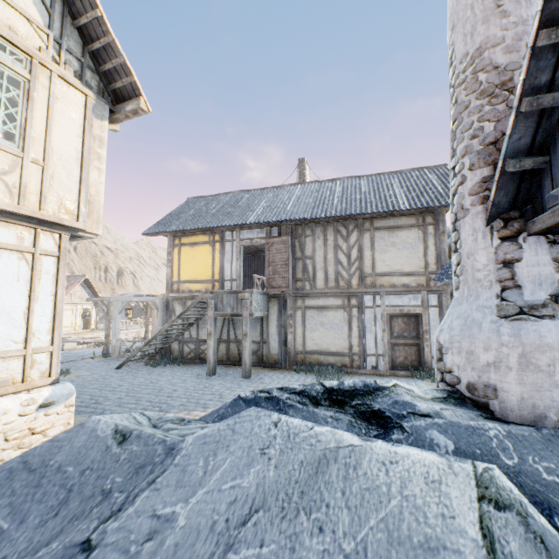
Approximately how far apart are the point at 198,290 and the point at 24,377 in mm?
7842

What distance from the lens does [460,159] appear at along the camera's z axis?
322 centimetres

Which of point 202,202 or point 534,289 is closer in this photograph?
point 534,289

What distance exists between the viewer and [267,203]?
13.0m

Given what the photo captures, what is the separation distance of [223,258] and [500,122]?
10.6 metres

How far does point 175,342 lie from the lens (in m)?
12.7

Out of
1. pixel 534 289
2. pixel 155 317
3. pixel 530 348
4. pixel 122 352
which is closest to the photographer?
pixel 530 348

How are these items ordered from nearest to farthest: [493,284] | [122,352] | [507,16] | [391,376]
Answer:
[493,284] < [507,16] < [391,376] < [122,352]

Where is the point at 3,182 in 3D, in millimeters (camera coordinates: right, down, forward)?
(-4509, -1588, 4559)

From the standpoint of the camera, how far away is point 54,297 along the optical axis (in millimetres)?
5363

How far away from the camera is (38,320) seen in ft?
16.8

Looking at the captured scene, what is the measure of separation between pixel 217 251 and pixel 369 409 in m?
10.8

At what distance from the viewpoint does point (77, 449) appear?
1.94 m

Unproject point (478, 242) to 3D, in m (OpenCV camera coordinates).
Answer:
(2.08, -0.39, 2.93)

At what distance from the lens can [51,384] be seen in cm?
521

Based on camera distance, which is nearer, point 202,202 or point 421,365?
point 421,365

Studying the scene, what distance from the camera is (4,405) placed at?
173 inches

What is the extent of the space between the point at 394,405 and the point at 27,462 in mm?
2859

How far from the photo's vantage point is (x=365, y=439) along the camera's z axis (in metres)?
1.88

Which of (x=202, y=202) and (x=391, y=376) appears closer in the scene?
(x=391, y=376)

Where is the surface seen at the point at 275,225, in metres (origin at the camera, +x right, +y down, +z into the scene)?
(-0.16, -2.22, 11.56)

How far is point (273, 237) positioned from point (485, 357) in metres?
9.76

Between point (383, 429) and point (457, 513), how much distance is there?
38.3 inches
